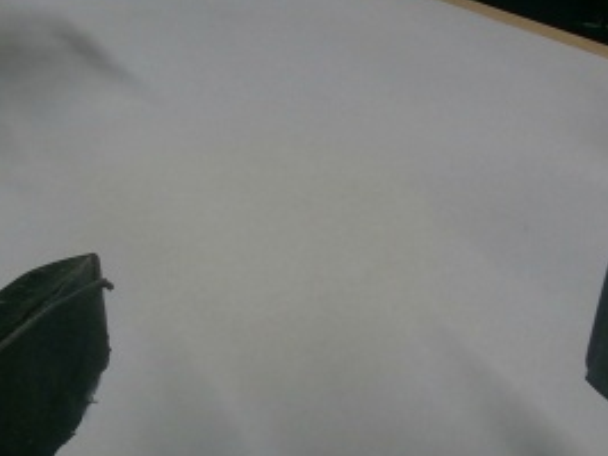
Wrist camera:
<question>How far is the spot at pixel (x=28, y=299) from where the picture was taken?</question>
<answer>around 2.6 inches</answer>
<question>How far is the spot at pixel (x=545, y=201) from where the picture was taken?</question>
<answer>around 9.8 inches</answer>
<question>Judging by depth only, is the spot at pixel (x=440, y=297) nearer to the viewer than the spot at pixel (x=55, y=302)?</question>
<answer>no</answer>
<question>camera to the spot at pixel (x=114, y=215) distance pls</question>
<answer>around 8.7 inches</answer>
<question>Is it the spot at pixel (x=374, y=288) or the spot at pixel (x=299, y=147) that's closer to the camera?</question>
<answer>the spot at pixel (x=374, y=288)</answer>
